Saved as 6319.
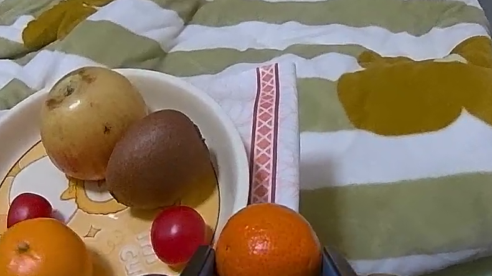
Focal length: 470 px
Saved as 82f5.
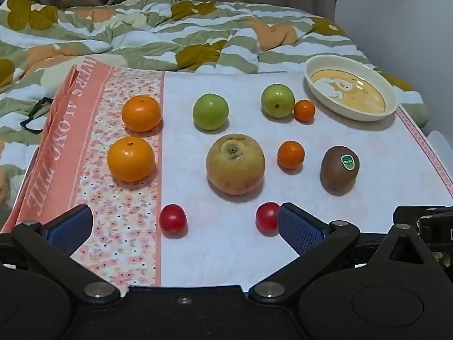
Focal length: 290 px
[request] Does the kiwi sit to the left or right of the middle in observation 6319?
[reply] left
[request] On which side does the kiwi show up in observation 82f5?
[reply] right
